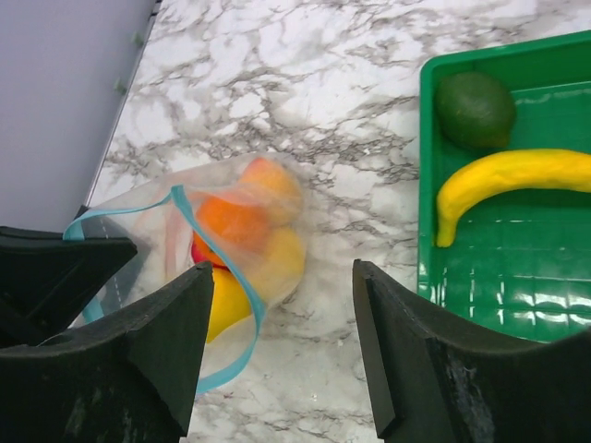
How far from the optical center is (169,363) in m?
0.10

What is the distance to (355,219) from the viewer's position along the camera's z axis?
1.374 feet

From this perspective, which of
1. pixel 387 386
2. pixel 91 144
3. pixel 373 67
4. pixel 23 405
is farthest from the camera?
pixel 91 144

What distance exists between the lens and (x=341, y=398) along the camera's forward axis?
1.239 feet

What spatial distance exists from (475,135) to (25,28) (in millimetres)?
655

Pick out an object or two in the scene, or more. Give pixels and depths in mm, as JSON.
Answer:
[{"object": "bag", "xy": [232, 221], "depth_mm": 329}, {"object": "banana", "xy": [512, 177], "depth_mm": 299}]

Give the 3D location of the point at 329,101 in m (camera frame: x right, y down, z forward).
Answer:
(0.040, -0.161, 0.472)

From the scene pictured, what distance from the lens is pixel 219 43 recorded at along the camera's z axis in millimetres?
582

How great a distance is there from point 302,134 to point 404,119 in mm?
130

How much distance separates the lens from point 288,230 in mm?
394

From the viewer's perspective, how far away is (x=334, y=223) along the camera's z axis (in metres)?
0.43

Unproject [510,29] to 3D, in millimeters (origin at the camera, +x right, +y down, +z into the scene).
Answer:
(238, -218, 401)

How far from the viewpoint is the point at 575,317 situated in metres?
0.31

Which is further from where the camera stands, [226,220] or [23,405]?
[226,220]

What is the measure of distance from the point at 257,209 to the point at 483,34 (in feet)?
1.09

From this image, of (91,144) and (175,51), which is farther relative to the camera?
(91,144)

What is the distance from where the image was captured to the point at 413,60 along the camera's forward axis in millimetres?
439

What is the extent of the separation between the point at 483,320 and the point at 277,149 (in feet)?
1.03
